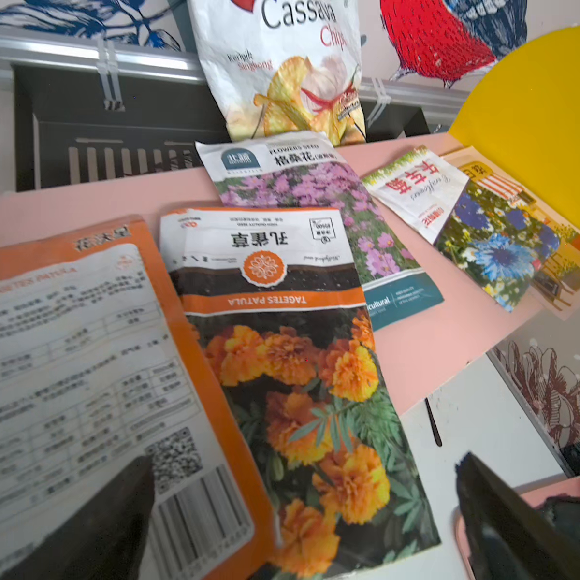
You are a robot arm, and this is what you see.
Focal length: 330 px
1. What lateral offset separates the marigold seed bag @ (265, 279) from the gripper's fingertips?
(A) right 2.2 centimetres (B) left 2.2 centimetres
(B)
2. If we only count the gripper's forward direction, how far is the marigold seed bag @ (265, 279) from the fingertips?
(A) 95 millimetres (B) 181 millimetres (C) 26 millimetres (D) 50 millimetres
(A)
